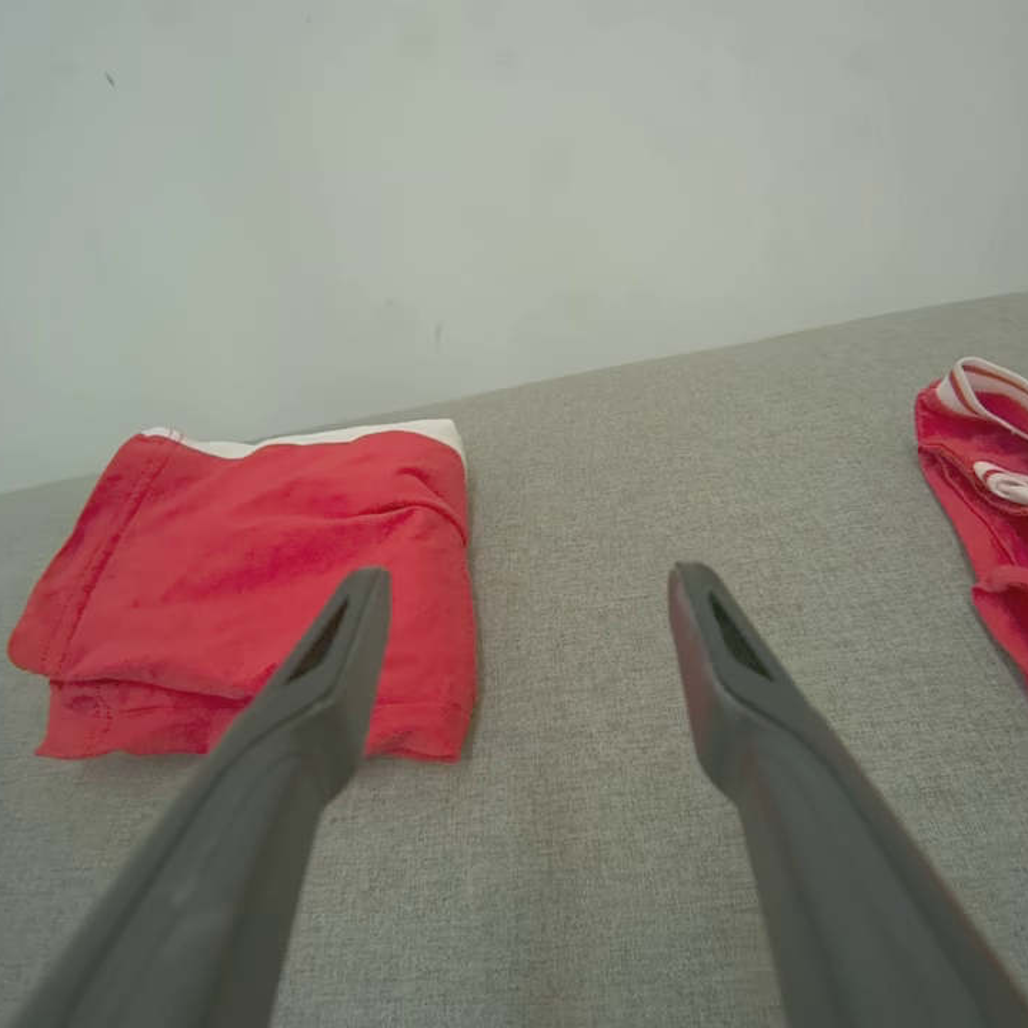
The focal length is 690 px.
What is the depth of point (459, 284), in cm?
59.3
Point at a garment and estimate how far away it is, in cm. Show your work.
Location: (226, 530)
Edge pixels: (27, 604), (468, 589)
Apparent size = √((468 - 27)² + (604 - 589)²) = 441 px
True size ≈ 16.2 cm
Distance = focal length · true size / apparent size = 690 · 16.2 / 441 = 25.3 cm
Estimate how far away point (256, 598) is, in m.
0.252
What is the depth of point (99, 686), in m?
0.233
